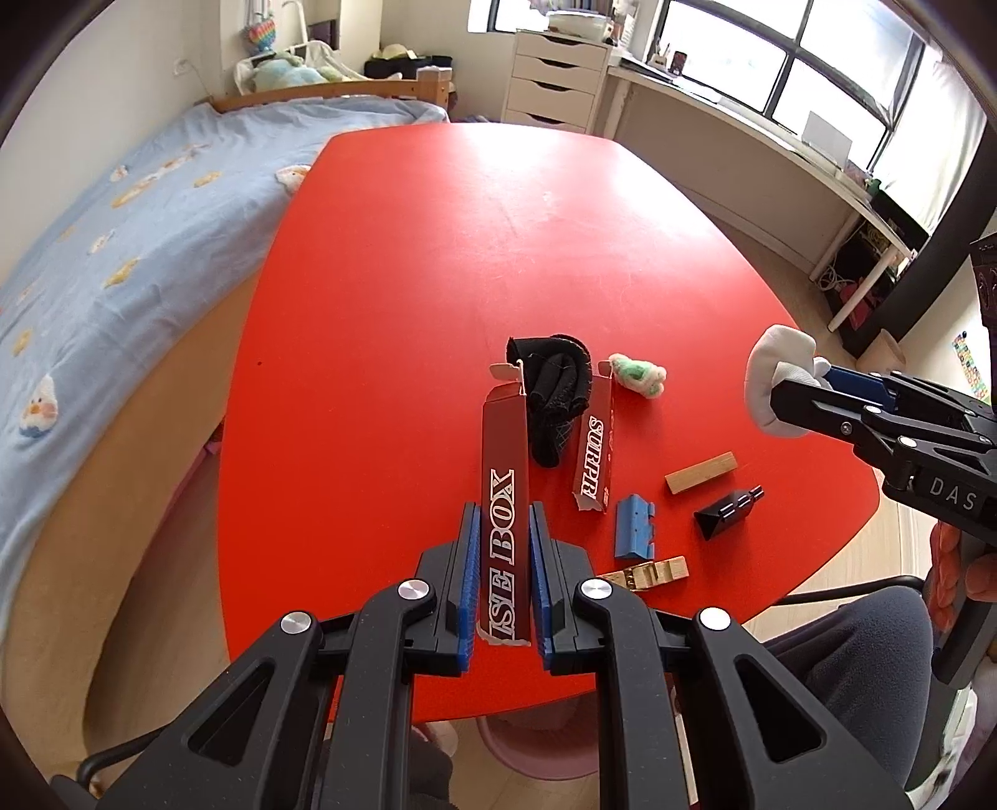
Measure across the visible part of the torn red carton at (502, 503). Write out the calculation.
Actual size ≈ 1.4 cm
Edge pixels: (481, 503), (528, 503)
Size in the image = 528 - 481 = 47 px
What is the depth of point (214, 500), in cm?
59.4
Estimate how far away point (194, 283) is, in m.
0.366
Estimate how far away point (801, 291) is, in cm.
137.6
